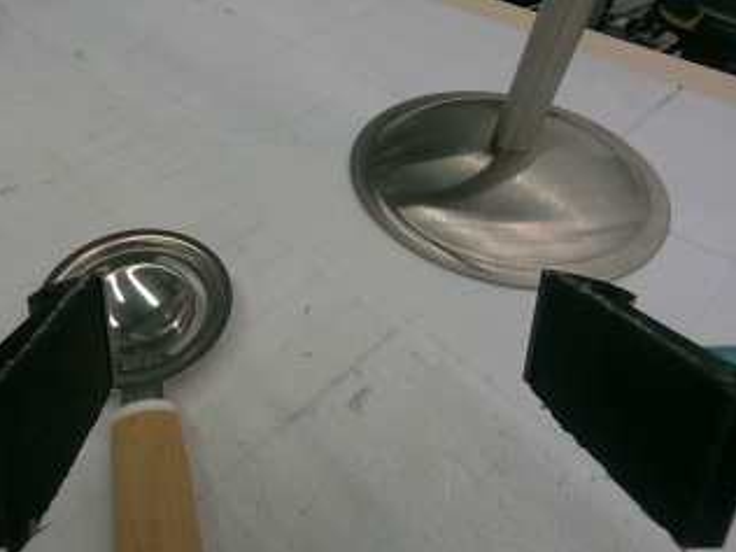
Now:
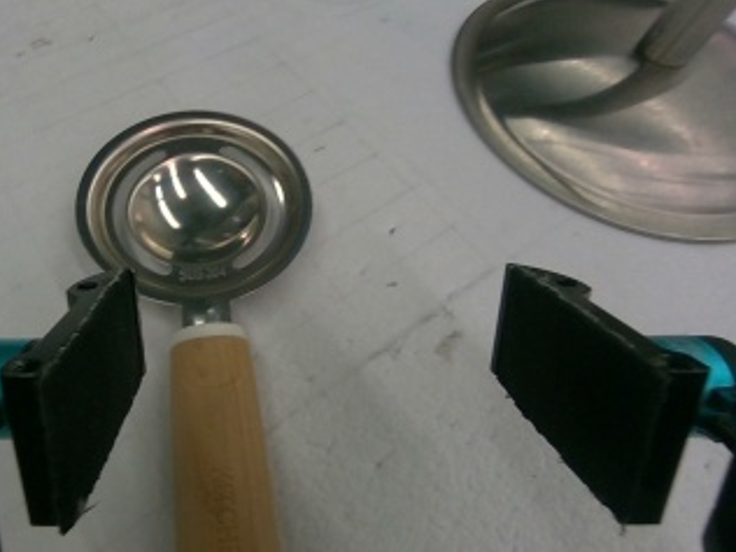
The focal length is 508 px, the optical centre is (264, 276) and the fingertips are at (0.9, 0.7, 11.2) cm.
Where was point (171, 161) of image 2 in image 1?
[113, 273]
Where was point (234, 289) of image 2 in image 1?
[167, 372]
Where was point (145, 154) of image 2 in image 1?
[91, 270]
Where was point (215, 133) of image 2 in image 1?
[149, 246]
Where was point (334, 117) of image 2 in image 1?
[254, 222]
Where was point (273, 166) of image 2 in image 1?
[200, 267]
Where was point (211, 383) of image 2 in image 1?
[143, 451]
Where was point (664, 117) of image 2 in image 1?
[527, 192]
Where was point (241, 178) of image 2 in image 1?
[171, 279]
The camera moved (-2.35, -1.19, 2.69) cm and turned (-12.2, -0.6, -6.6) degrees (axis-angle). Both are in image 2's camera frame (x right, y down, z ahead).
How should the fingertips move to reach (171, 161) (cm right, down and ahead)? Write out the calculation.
Match in image 1: (113, 273)
Lens distortion: small
Without the rotation = (113, 273) rotated by (12.2, 0.6, 6.6) degrees = (122, 146)
Shift in x = 122 − 171 = -49 px
Pixels from centre = 122 − 264 = -142 px
Depth = (focal length × move right − pixels from centre × move ahead) / shift = (508 × (-2.35) − (-142) × 2.69) / (-49) = (-1193.8 − (-381.98)) / (-49) = -811.82 / (-49) = 16.6 cm
Right of the camera = (x − centre x) × depth / focal length = (171 − 264) × 16.6 / 508 = -3.0 cm
Down from the camera = (y − centre y) × depth / focal length = (161 − 276) × 16.6 / 508 = -3.8 cm
From the fingertips = (right, down, depth) − fingertips = (-3.0, -3.8, 16.6) − (0.9, 0.7, 11.2) = (-3.9, -4.5, 5.4) cm
Between the fingers? no
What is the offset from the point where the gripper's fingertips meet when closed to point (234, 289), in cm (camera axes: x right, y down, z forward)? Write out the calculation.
Match in image 1: (167, 372)
Lens distortion: small
Without the rotation = (167, 372) rotated by (12.2, 0.6, 6.6) degrees = (170, 252)
Shift in x = 170 − 234 = -64 px
Pixels from centre = 170 − 264 = -94 px
Depth = (focal length × move right − pixels from centre × move ahead) / shift = (508 × (-2.35) − (-94) × 2.69) / (-64) = (-1193.8 − (-252.86)) / (-64) = -940.94 / (-64) = 14.7 cm
Right of the camera = (x − centre x) × depth / focal length = (234 − 264) × 14.7 / 508 = -0.9 cm
Down from the camera = (y − centre y) × depth / focal length = (289 − 276) × 14.7 / 508 = 0.4 cm
From the fingertips = (right, down, depth) − fingertips = (-0.9, 0.4, 14.7) − (0.9, 0.7, 11.2) = (-1.8, -0.3, 3.5) cm
Between the fingers? no
